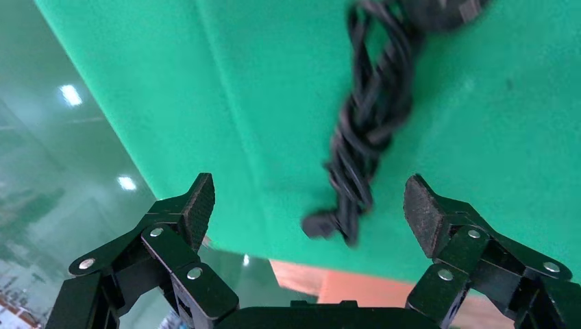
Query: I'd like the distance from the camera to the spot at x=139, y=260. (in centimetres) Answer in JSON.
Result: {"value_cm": 10.0}
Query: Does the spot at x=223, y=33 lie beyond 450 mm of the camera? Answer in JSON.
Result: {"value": false}
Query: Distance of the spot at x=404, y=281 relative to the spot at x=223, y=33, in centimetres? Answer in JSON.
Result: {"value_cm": 27.3}
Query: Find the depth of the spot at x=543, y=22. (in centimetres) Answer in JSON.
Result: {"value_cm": 14.1}
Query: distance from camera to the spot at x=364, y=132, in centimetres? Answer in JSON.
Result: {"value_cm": 17.5}
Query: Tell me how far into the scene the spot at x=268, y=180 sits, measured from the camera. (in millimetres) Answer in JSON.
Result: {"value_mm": 268}
